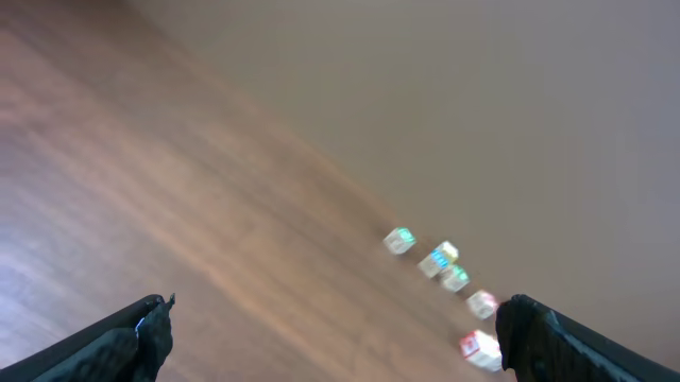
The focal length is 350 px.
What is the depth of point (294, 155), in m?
0.560
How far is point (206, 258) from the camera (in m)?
0.307
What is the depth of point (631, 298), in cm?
61.3
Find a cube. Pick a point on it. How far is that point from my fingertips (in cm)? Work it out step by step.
Where the fingertips would meet: at (338, 313), depth ~ 9.5 cm
Cube: at (400, 240), depth ~ 52.8 cm
Forward = object depth - fingertip depth = 52.8 - 9.5 = 43.3 cm
Right of the fingertips ~ 9.0 cm
Down from the fingertips ~ 4.1 cm
Distance = sqrt(forward**2 + right**2 + down**2) = sqrt(43.3**2 + 9.0**2 + 4.1**2) = 44.4 cm
